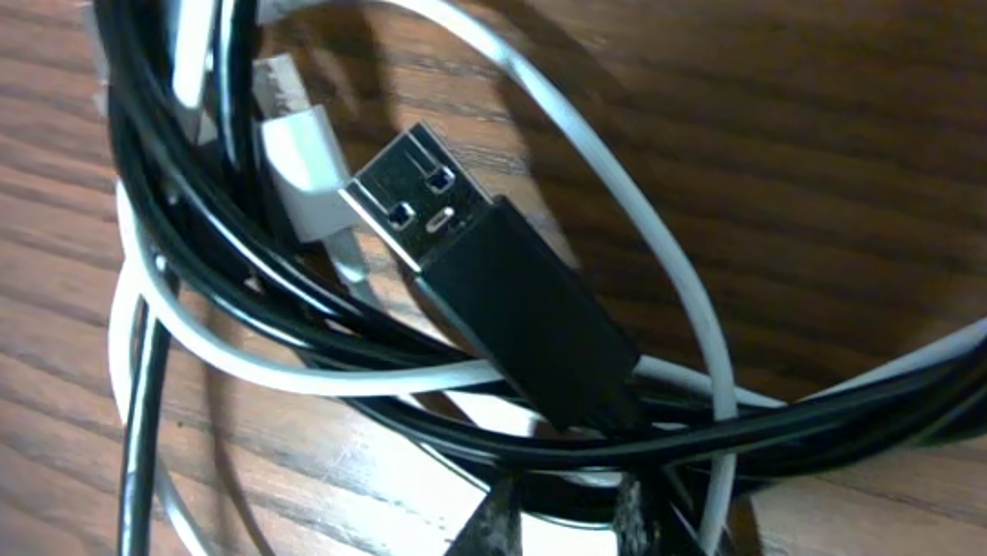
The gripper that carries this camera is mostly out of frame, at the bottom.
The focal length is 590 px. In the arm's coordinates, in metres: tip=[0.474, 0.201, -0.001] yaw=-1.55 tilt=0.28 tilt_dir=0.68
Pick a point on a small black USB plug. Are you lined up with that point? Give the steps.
Small black USB plug: at (494, 276)
Going straight down, the gripper lands at: (561, 531)
Error right in the picture ~ -0.006 m
Error up in the picture ~ 0.044 m
Picture right, in the arm's axes = (cos(yaw), sin(yaw)) = (cos(-1.55), sin(-1.55)) = (0.021, -1.000)
Picture up, in the arm's axes = (-sin(yaw), cos(yaw)) = (1.000, 0.021)
Move = error right * picture right + error up * picture up = -0.006 * (0.021, -1.000) + 0.044 * (1.000, 0.021) = (0.044, 0.007) m
Goal = tip + move = (0.474, 0.201) + (0.044, 0.007) = (0.518, 0.208) m
Distance to move = sqrt(0.044**2 + 0.007**2) = 0.045 m
Lined up (within 0.02 m)? 0.045 >= 0.02, so no
